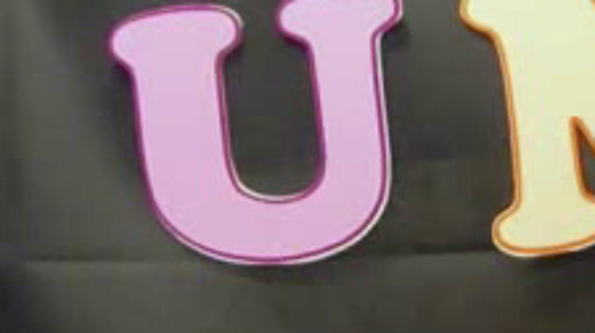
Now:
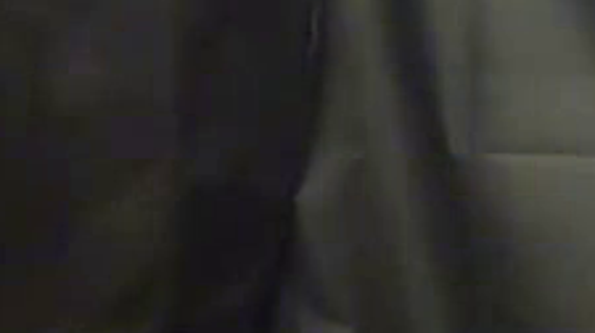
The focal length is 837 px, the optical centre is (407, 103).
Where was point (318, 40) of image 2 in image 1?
out of view
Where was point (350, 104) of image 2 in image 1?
out of view
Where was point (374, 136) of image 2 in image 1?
out of view
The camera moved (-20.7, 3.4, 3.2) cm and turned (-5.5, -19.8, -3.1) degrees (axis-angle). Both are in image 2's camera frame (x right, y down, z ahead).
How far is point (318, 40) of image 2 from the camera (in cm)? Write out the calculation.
Match in image 1: out of view, so can't triangulate
Depth ≈ 92.9 cm
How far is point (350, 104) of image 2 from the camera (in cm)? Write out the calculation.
Match in image 1: out of view, so can't triangulate
Depth ≈ 93.6 cm
